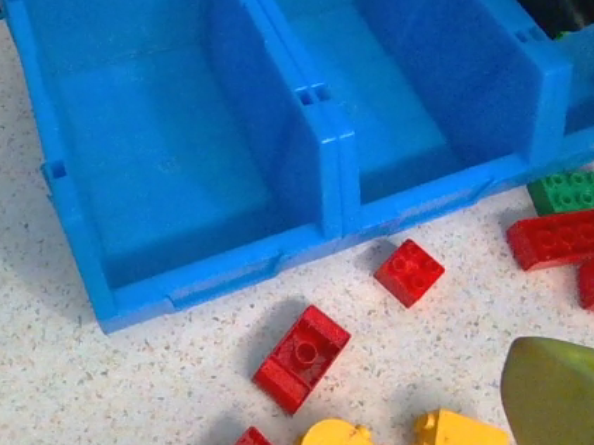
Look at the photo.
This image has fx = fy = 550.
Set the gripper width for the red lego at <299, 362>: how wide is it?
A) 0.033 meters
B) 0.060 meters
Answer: A
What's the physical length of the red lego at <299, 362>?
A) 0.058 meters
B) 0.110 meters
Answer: A
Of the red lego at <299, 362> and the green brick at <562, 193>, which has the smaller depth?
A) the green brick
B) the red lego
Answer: B
